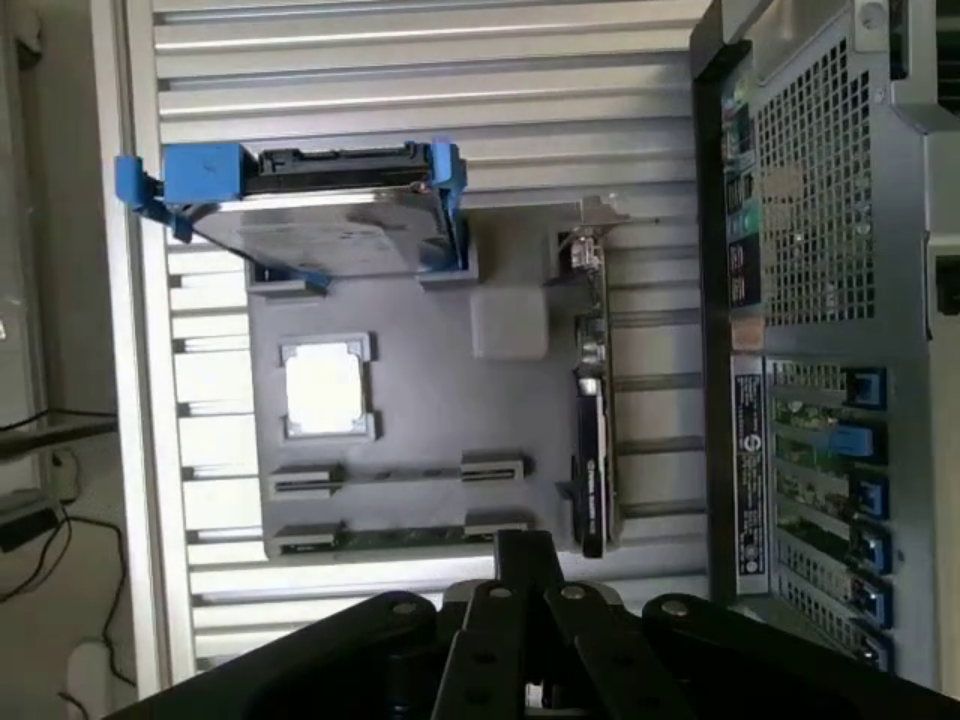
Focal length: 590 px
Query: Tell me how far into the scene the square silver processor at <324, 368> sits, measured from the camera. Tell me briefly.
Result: The depth is 0.342m.
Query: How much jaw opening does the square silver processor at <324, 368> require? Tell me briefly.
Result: Approximately 0.047m.
